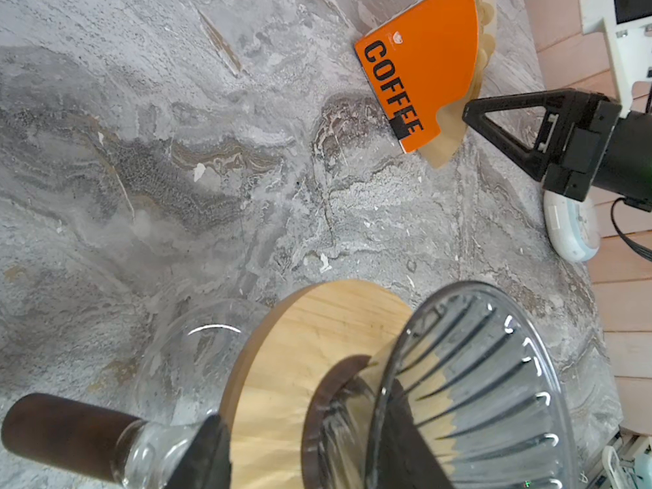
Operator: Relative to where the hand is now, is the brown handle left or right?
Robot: left
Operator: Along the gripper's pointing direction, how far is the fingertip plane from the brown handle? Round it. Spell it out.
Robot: five centimetres
